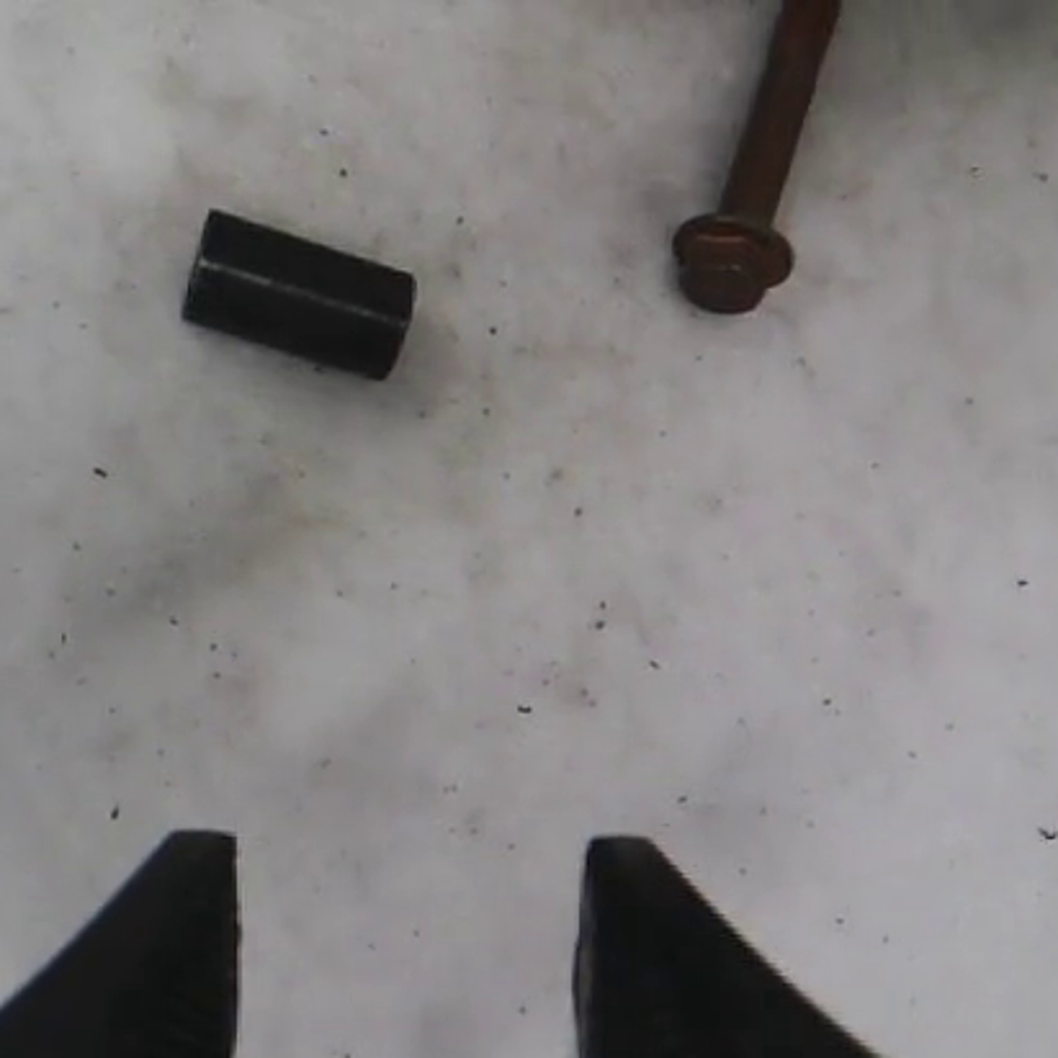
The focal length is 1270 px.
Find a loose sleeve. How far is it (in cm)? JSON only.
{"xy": [297, 292], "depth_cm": 19.2}
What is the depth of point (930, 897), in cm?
22.2
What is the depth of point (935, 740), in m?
0.226
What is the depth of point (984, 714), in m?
0.228
